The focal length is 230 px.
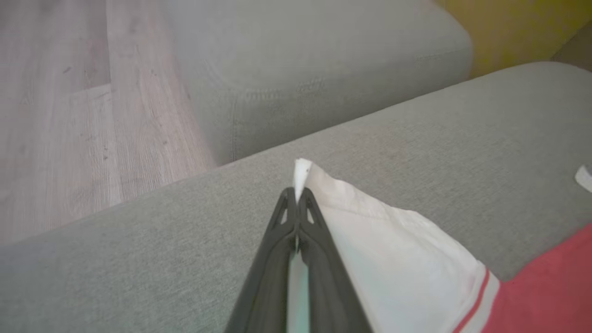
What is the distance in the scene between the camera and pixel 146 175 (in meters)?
0.591

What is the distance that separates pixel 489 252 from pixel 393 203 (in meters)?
0.077

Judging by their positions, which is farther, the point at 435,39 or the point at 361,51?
the point at 435,39

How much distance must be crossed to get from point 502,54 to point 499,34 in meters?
0.045

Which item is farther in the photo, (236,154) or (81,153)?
(81,153)

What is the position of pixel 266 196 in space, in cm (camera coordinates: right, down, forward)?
(-2.5, 1.7, 19.1)

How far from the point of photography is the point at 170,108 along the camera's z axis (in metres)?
0.718

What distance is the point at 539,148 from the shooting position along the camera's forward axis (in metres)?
0.232

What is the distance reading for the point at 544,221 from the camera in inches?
7.10

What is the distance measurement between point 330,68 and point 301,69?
0.047m

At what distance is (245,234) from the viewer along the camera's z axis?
0.559ft

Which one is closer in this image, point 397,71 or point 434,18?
point 397,71

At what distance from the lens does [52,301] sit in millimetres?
140

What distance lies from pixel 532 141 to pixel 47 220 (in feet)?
2.969

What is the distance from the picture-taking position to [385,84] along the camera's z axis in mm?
379

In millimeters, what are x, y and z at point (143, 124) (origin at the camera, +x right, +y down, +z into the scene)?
(-460, -157, 675)

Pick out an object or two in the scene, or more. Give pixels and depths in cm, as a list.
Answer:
- pale wooden floor (69,115): 66.8 cm

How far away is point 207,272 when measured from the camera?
15.4 centimetres
